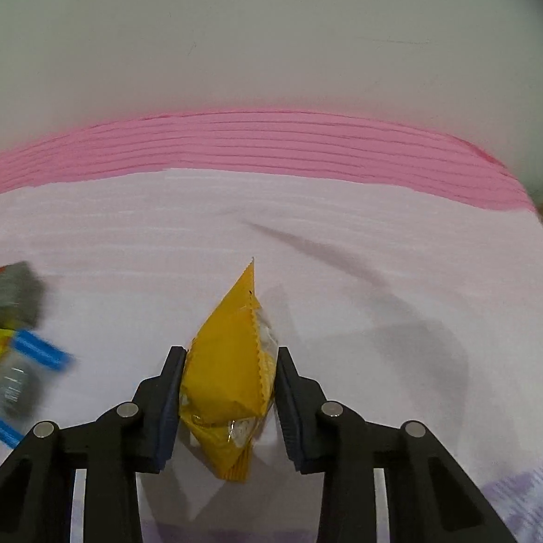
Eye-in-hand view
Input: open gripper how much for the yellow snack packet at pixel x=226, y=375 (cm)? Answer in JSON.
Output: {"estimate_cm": 3.4}
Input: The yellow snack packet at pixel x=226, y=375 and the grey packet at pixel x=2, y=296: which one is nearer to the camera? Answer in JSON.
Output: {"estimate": "yellow snack packet"}
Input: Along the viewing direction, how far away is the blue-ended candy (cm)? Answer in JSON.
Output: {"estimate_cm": 12.0}
